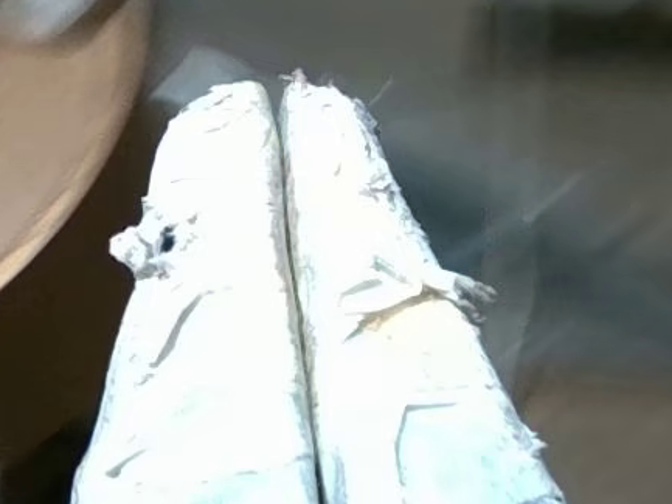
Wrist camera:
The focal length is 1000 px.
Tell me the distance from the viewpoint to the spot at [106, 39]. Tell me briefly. It's 514 mm away.
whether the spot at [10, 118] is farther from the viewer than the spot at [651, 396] Nope
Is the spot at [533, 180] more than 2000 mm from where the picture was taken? Nope
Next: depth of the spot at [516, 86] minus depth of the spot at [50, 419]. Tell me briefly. Approximately 295 mm.
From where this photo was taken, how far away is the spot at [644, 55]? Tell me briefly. Close to 789 mm.
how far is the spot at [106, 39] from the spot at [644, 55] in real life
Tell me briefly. Looks like 450 mm.
